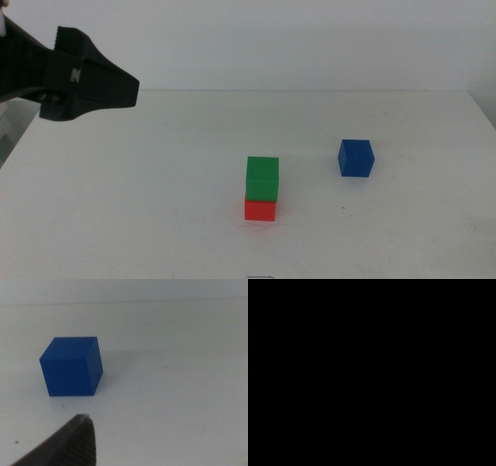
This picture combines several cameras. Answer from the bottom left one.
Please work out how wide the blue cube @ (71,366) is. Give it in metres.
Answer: 0.071 m
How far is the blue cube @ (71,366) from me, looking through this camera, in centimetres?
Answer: 39.1 cm
